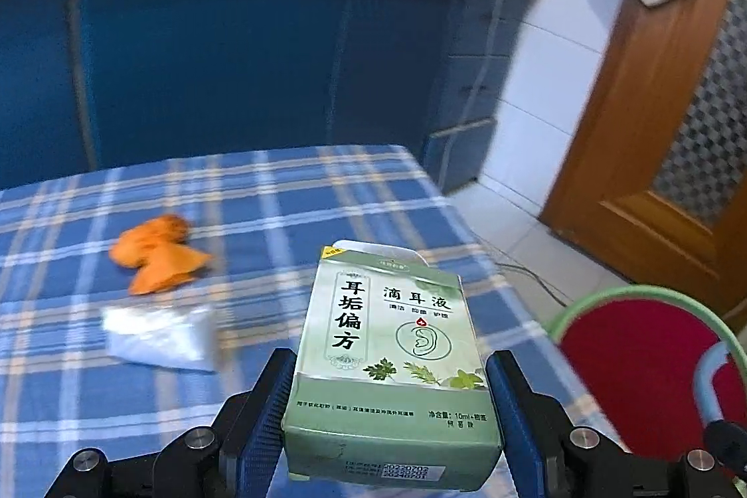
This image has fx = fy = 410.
Using clock directions with 12 straight ahead, is the white plastic packet at pixel (160,335) nearer 9 o'clock or 3 o'clock for someone in front of the camera facing it?

3 o'clock

To shove the white plastic packet at pixel (160,335) toward the middle of the image, which side of it do you press on, left or right?

Left

